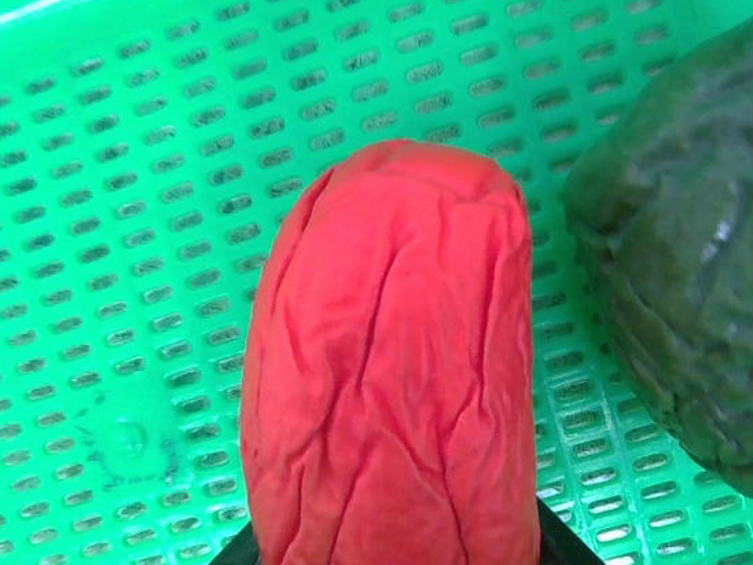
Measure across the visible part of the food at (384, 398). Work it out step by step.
Real size ≈ 3.9 cm
Edges: (244, 403), (531, 394)
Size in the image = √((531 − 244)² + (403 − 394)²) = 287 px
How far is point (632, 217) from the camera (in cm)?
7.0
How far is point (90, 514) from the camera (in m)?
0.13
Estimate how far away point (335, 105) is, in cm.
11.4
